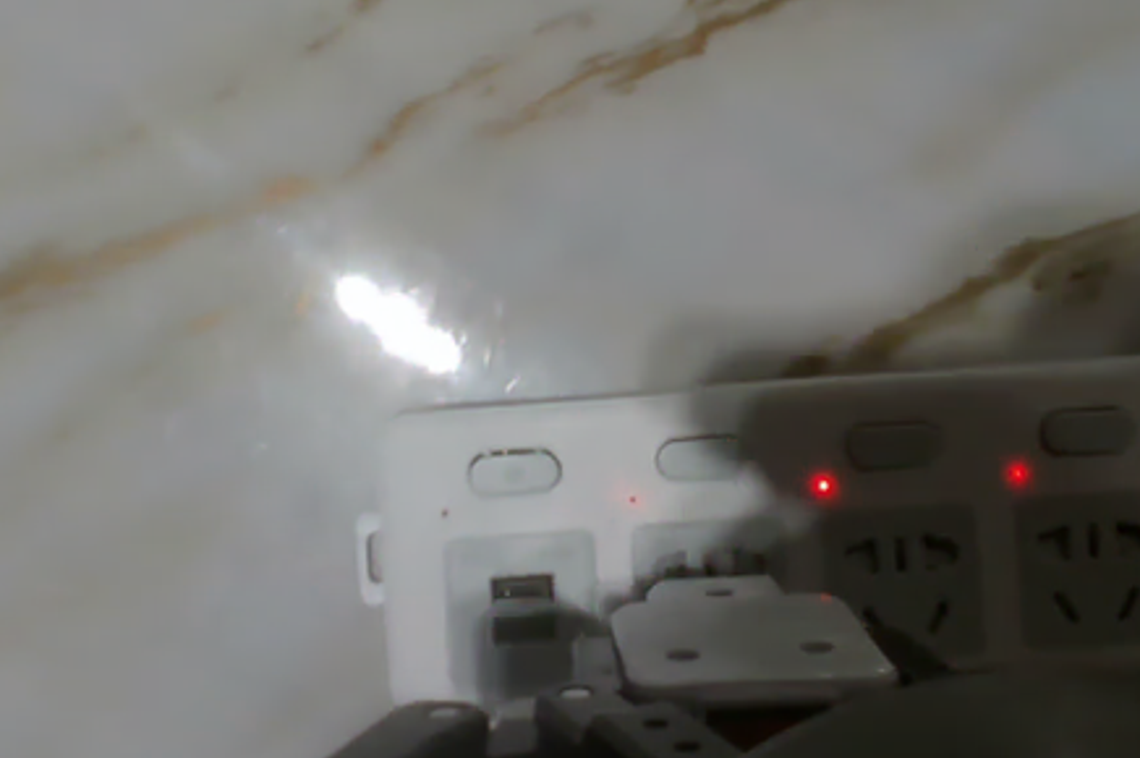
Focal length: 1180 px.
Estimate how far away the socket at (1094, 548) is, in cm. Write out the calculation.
Real span ~ 3.4 cm
Edges: (1091, 496), (1101, 647)
Span in pixels = sqrt((1101 - 1091)**2 + (647 - 496)**2) = 151 px
Distance from the camera = focal length * real span / span in pixels = 1180 * 3.4 / 151 = 26.6 cm
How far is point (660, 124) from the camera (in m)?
0.291
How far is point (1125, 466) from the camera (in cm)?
26.2
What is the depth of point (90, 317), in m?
0.291
